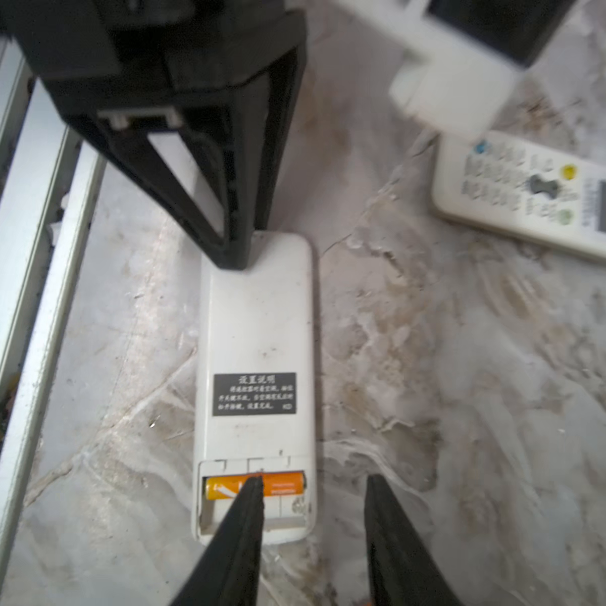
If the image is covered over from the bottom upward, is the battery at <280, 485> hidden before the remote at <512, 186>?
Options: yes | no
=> yes
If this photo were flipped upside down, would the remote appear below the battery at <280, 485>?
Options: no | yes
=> yes
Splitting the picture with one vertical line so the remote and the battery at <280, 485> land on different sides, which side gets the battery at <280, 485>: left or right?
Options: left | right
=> left
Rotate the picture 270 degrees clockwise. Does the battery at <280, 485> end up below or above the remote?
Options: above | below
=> below
